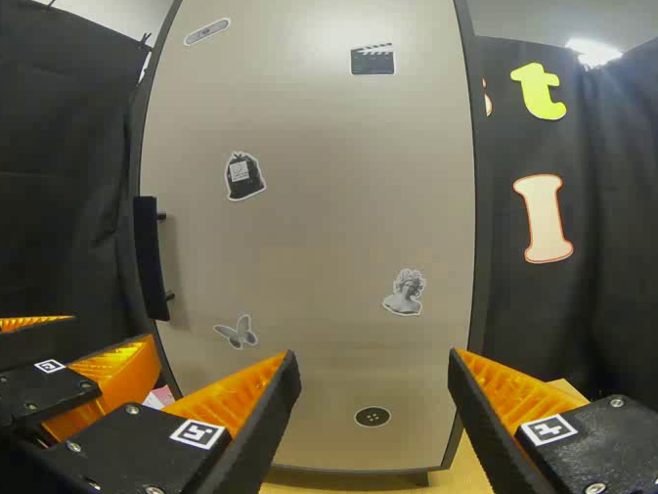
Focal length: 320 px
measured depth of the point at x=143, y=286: 11.7 inches
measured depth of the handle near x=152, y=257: 11.5 inches
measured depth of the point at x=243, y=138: 11.5 inches
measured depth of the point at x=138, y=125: 12.1 inches
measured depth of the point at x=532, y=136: 36.3 inches
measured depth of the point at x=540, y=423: 2.6 inches
